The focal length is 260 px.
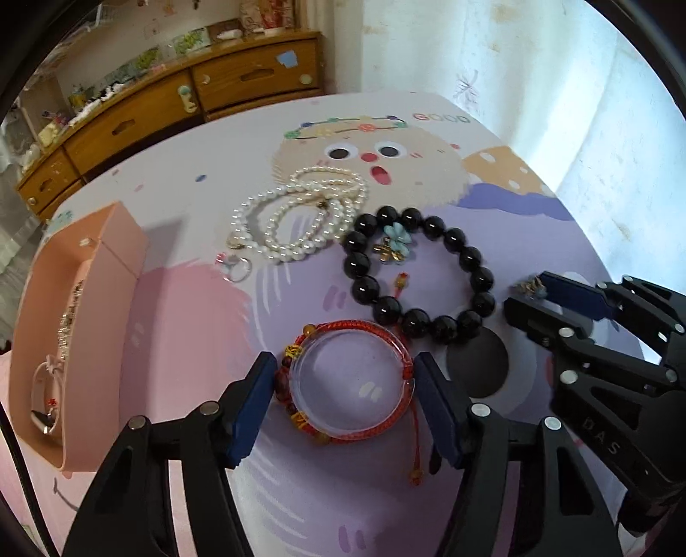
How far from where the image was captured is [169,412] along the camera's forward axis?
0.111 metres

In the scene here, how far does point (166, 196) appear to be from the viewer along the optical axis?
0.635 feet

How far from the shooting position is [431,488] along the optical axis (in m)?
0.095

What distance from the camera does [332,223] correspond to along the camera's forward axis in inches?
6.36

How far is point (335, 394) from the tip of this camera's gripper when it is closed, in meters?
0.019

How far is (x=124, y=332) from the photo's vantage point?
130 mm

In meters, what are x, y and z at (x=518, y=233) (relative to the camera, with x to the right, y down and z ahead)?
(0.135, -0.044, 0.167)

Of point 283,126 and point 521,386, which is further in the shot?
point 283,126

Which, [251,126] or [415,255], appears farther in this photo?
[251,126]

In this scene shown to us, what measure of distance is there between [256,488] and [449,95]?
1.589 feet

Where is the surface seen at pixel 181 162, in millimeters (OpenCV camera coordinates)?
(-172, -138, 221)

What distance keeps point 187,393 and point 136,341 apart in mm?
56

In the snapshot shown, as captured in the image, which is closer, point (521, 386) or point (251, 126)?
point (521, 386)

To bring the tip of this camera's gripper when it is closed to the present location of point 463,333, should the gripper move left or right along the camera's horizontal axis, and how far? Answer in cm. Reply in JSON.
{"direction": "right", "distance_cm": 6.4}

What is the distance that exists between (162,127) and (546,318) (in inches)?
34.35

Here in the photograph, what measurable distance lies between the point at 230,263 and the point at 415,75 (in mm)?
414

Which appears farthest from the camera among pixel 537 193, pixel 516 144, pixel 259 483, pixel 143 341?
pixel 516 144

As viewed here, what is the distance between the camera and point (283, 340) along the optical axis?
0.433 feet

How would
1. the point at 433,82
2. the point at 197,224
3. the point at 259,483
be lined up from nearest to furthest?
1. the point at 259,483
2. the point at 197,224
3. the point at 433,82

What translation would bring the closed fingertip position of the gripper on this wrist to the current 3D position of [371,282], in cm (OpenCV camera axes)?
(1.5, -3.9, 0.4)

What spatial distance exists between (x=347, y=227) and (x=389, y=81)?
350 mm

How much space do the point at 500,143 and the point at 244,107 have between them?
0.653m

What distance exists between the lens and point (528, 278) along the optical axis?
14.8cm

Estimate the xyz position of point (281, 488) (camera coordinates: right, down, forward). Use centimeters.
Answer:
(-2.8, 9.3, 9.6)

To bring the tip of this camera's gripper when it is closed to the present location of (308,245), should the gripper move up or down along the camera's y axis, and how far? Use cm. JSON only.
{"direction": "up", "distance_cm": 6.2}

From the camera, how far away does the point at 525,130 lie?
0.201 meters

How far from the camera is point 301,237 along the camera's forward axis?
16.4cm
